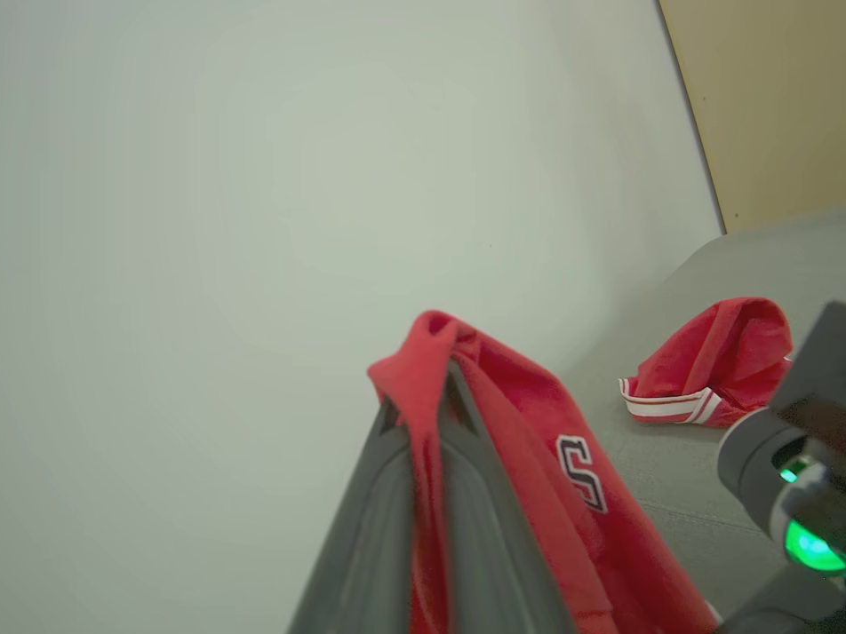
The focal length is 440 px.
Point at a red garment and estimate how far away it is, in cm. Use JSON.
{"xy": [708, 378], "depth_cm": 46.7}
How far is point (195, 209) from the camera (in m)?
0.643
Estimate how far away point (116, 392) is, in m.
0.569
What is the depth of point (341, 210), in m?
0.783
